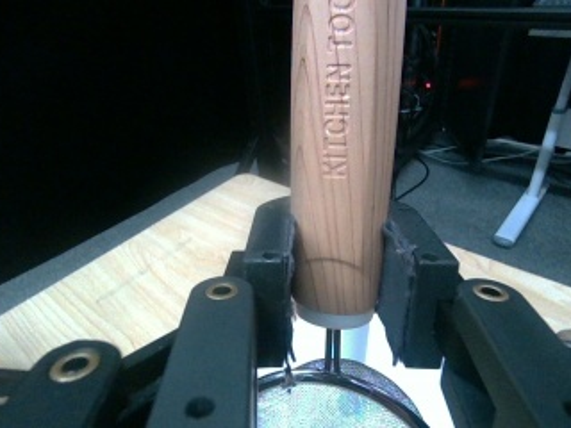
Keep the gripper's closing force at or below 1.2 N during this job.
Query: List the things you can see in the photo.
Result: A black gripper holding a mesh strainer by its wood-look handle, a light wooden tabletop, a grey floor, some cables and a white furniture leg.
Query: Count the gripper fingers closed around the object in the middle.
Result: Two
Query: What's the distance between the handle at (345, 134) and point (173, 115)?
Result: Approx. 1344 millimetres
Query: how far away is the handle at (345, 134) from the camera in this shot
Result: Approx. 84 millimetres
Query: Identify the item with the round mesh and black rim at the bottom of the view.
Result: It is a kitchen strainer.
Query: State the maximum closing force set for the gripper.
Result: 1.2 N
